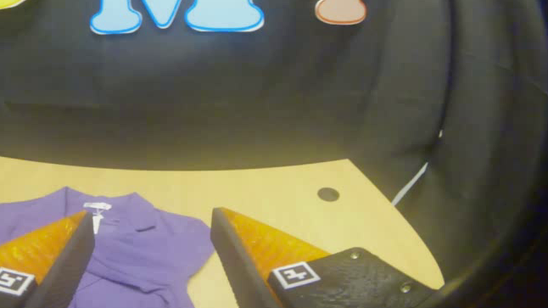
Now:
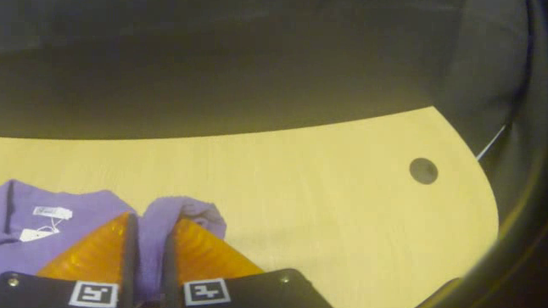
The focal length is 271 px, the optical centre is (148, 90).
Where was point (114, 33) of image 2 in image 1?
[145, 105]
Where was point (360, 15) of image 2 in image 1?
[286, 103]
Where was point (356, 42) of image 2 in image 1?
[282, 118]
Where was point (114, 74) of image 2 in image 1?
[140, 128]
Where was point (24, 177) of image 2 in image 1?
[72, 186]
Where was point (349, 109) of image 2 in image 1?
[279, 158]
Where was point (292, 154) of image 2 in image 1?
[240, 181]
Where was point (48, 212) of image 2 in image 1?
[95, 205]
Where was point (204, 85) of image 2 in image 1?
[191, 139]
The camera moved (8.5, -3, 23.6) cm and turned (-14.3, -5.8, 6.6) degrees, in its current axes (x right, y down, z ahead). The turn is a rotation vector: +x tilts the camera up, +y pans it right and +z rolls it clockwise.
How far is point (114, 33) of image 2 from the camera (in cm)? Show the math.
In image 1: (145, 105)
Lens distortion: too large to triangulate
Depth by eye ≈ 30.2 cm
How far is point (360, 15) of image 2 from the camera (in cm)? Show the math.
In image 1: (286, 103)
Lens distortion: too large to triangulate
Depth by eye ≈ 23.0 cm
